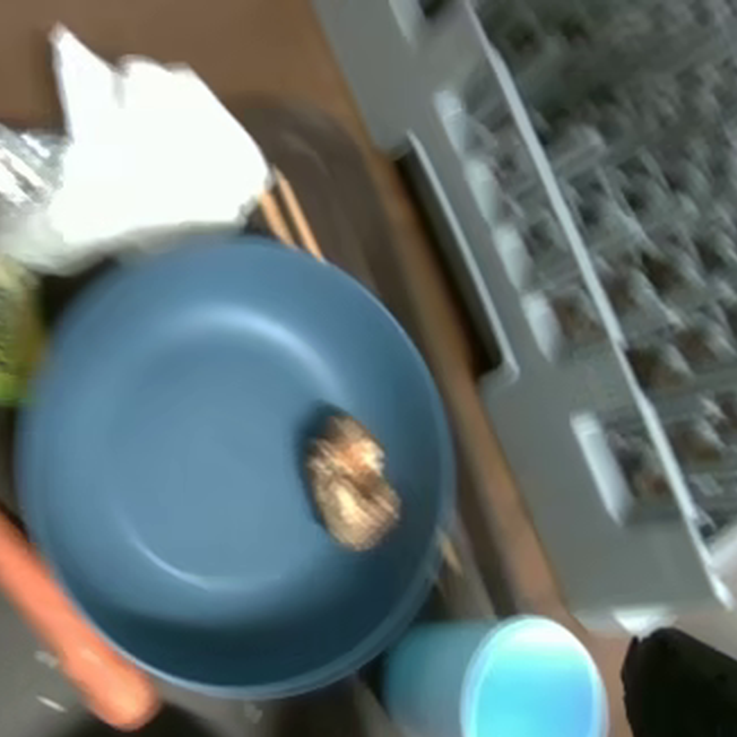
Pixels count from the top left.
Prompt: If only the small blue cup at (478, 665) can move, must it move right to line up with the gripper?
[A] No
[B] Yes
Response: [A]

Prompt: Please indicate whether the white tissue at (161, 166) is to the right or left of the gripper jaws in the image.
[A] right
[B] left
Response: [B]

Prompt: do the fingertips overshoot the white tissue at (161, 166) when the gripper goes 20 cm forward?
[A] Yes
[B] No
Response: [B]

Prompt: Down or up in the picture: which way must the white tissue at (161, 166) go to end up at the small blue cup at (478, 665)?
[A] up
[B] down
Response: [B]

